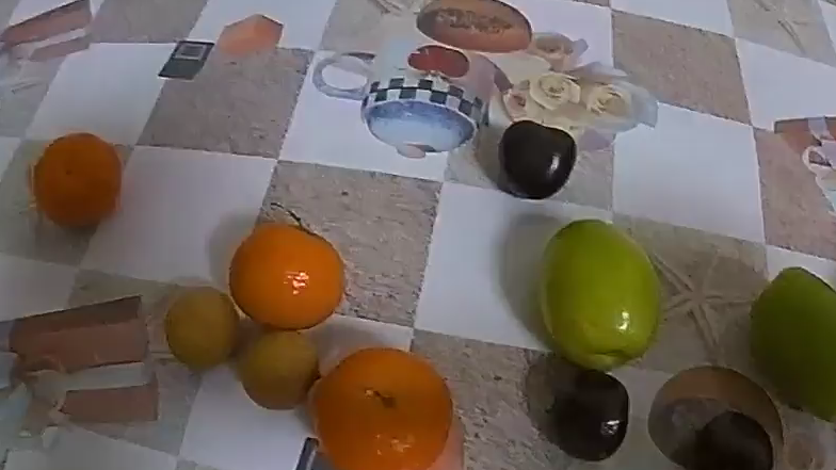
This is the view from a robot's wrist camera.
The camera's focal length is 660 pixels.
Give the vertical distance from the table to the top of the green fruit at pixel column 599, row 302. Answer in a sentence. It reaches 31 millimetres.
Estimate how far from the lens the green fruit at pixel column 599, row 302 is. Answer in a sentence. Its depth is about 184 millimetres.
